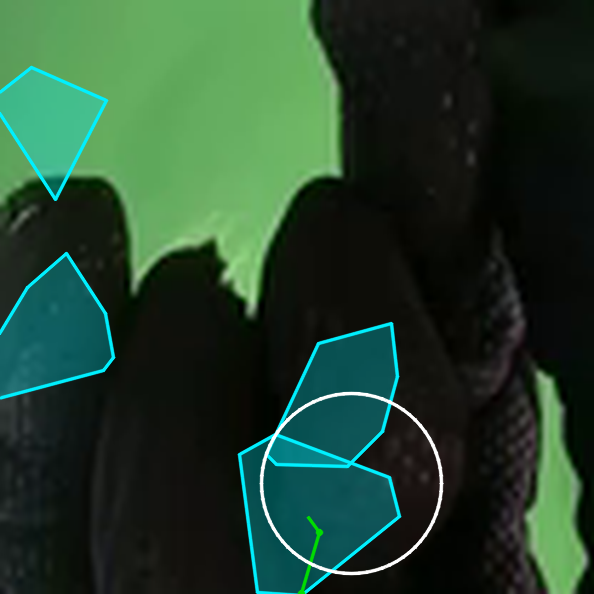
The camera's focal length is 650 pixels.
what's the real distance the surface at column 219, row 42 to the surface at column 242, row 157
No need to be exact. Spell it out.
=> twelve centimetres
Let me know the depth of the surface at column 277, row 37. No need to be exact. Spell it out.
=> one hundred eighteen centimetres
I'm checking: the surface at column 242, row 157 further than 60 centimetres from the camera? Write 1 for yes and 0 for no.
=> 1
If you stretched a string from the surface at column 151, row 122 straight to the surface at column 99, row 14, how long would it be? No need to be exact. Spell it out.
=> thirteen centimetres
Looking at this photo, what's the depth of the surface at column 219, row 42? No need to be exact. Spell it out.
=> one hundred sixteen centimetres
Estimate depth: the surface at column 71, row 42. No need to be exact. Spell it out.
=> one hundred twelve centimetres
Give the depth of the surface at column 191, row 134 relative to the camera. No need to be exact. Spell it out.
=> one hundred seventeen centimetres
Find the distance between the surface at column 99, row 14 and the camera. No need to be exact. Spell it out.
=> one hundred twelve centimetres
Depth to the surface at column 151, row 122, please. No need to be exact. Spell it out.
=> one hundred sixteen centimetres
